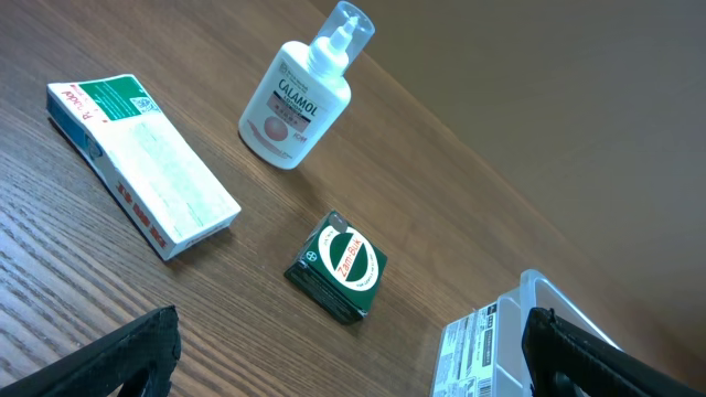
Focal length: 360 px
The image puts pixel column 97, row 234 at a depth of 198 millimeters.
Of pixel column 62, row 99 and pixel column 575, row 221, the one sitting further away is pixel column 575, row 221.
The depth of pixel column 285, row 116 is 272 millimeters.
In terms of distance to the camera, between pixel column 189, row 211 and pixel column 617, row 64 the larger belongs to pixel column 617, row 64.
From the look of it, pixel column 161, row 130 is 226 millimeters from the camera.
